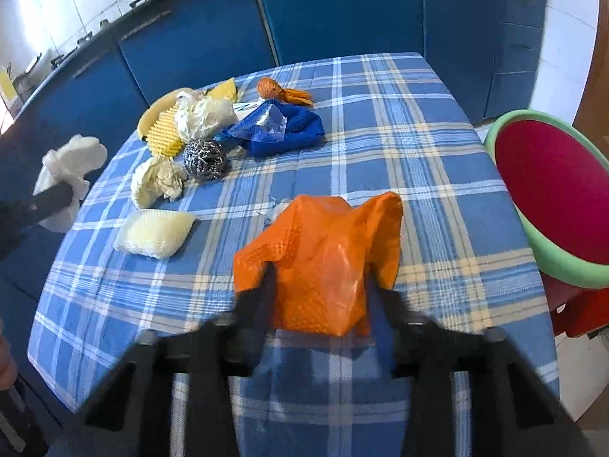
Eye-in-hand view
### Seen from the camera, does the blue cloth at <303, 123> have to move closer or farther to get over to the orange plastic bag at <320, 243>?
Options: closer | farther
closer

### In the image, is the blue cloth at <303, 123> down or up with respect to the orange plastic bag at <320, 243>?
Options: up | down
up

